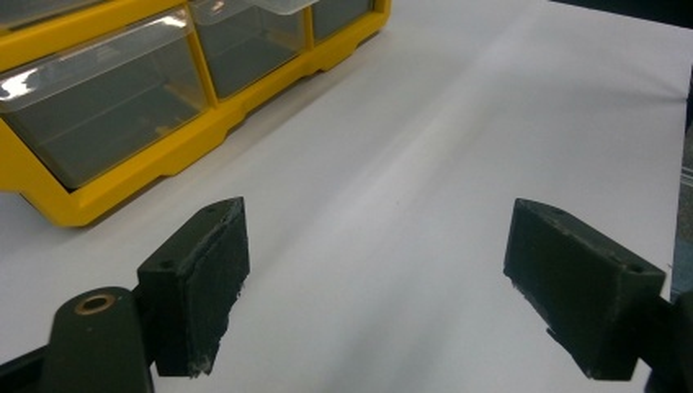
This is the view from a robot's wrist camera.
How far away from the viewer does the spot at [368, 20] sit in mm? No need to be exact. Digits only.
407

Please compute the straight-line distance between the spot at [368, 164] and the spot at [527, 162]. Report lengths in mm. No need to be exact. Digits only.
133

How much distance separates the camera from the spot at [254, 334] in mm? No need to be exact. Digits only.
202

